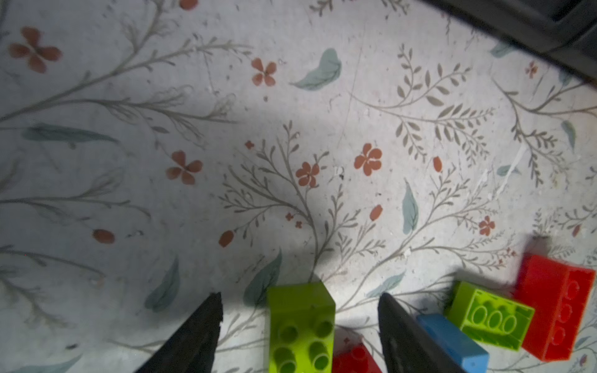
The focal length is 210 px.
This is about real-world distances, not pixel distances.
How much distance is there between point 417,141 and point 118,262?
0.162 meters

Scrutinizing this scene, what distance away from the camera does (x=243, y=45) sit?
0.094 meters

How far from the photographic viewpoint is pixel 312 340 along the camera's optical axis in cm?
9.8

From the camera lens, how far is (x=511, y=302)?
0.141 m

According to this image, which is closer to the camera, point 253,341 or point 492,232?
point 253,341

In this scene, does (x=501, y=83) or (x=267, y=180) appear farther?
(x=501, y=83)

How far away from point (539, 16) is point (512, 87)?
54mm

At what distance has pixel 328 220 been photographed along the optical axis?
0.115 m

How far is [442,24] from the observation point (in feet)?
0.387

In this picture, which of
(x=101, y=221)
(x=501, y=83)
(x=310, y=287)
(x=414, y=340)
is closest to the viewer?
(x=414, y=340)

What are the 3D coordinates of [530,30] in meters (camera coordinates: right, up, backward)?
(0.109, 0.068, -0.098)

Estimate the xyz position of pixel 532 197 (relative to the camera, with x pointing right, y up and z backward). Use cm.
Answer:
(17.4, -0.8, -15.4)

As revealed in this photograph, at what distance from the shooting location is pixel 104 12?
80 mm

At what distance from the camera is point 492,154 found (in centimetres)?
13.9

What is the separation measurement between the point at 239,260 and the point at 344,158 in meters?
0.074

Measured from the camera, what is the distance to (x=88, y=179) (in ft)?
0.279

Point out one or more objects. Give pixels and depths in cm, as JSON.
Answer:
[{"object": "small green brick", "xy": [300, 325], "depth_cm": 9.5}]

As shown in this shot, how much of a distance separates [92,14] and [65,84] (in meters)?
0.027
